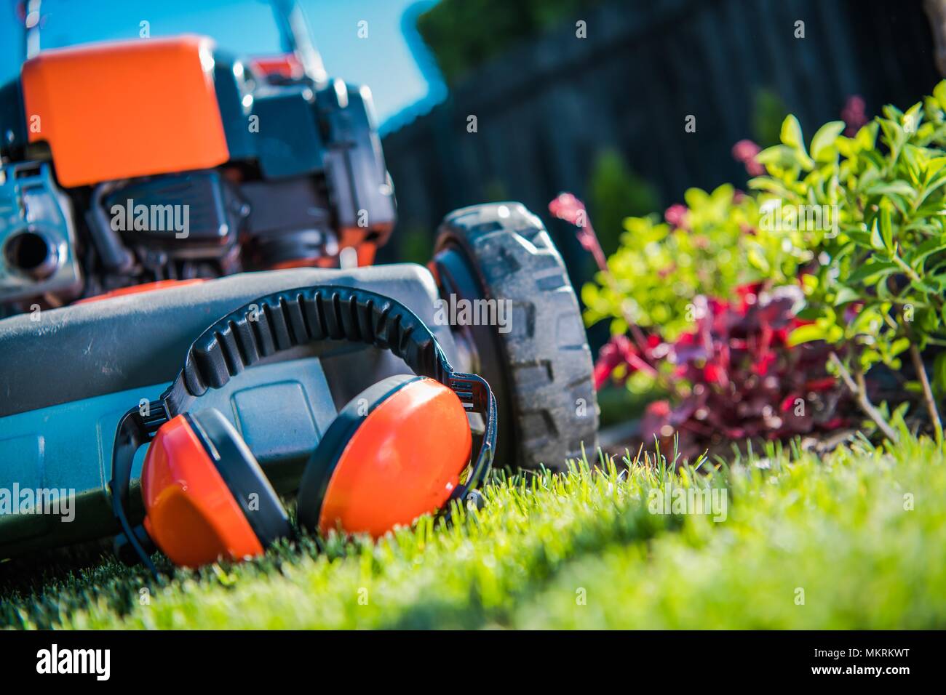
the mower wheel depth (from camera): 75.8 cm
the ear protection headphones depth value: 59.3 cm
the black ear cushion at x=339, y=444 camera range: 59.4 cm
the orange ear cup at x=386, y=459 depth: 59.7 cm
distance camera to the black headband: 70.6 cm
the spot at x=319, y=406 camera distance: 72.6 cm
